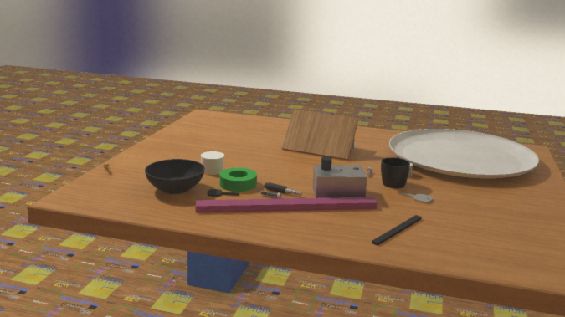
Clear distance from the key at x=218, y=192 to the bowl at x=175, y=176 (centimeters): 2.0
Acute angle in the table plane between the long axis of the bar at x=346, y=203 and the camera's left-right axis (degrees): 7
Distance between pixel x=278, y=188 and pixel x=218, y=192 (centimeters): 9.7
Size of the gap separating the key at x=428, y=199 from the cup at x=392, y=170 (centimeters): 1.8
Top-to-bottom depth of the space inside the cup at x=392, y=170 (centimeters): 3.8
